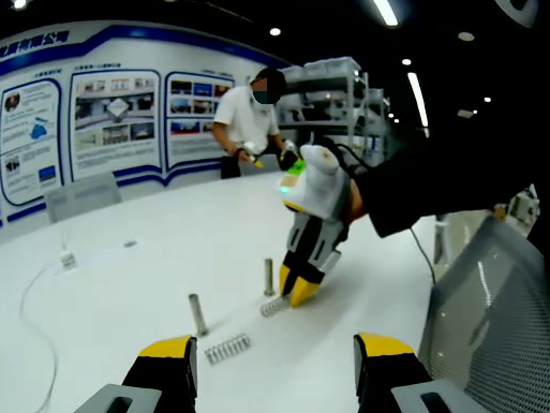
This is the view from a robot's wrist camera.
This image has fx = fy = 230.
Prompt: the point at <216, 156> further than 5.2m from cam
Response: nope

Prompt: The point at <226, 76> — depth? Give it in m.
Response: 2.5m

Prompt: What is the direct line distance between the point at <302, 380> and the point at <216, 156>? Give it in m.
Response: 2.7m

Prompt: So which is further, the point at <160, 167> or the point at <172, 227>?
Response: the point at <160, 167>

Prompt: Tell me the distance between the camera and the point at <212, 104>. Give it in m.
Response: 2.5m

Prompt: Is the point at <203, 129> nearer the camera than the point at <302, 380>, or is it the reverse?
Response: the point at <302, 380>

Prompt: Quick check: how far is the point at <160, 167> from the point at <212, 104>? Give it in m.
Response: 1.0m

Prompt: Now find how far the point at <172, 227> is from the point at <226, 76>. Give it in m.
Response: 2.6m

